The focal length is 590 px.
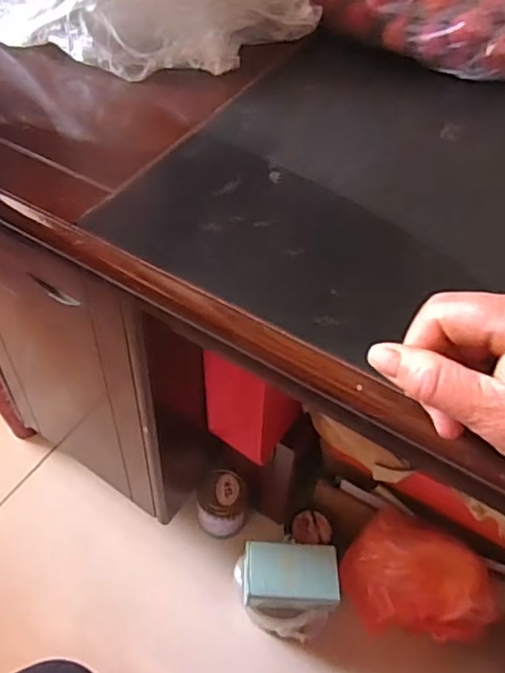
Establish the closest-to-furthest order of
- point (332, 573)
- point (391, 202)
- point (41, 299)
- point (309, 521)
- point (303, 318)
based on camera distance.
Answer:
point (303, 318) < point (391, 202) < point (41, 299) < point (332, 573) < point (309, 521)

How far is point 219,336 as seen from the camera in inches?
13.93

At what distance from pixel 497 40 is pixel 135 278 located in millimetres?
354

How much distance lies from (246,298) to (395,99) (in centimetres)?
26.0

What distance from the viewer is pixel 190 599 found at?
1015 millimetres

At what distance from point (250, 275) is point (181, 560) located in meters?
0.80

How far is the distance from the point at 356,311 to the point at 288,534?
0.68 metres

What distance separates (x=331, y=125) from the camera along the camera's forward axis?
47.6 centimetres

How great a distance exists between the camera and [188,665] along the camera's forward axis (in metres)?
0.98

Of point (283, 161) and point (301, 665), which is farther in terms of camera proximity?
point (301, 665)

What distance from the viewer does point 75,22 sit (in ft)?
1.59

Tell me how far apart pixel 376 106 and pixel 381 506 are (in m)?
0.58

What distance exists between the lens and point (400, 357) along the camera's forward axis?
27.9cm

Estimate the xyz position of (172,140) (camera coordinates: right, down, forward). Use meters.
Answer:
(-0.065, -0.159, 0.464)

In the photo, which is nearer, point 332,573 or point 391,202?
point 391,202

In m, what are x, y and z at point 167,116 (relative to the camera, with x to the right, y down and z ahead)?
(-0.071, -0.184, 0.476)

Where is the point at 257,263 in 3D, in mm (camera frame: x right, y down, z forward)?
(2, -47, 373)

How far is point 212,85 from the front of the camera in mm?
512

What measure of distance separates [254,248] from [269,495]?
27.54 inches

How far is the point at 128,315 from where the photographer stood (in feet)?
1.82

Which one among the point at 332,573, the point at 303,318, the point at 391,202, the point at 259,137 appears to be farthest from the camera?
the point at 332,573

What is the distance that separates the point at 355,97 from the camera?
504 mm

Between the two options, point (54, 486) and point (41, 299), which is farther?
point (54, 486)
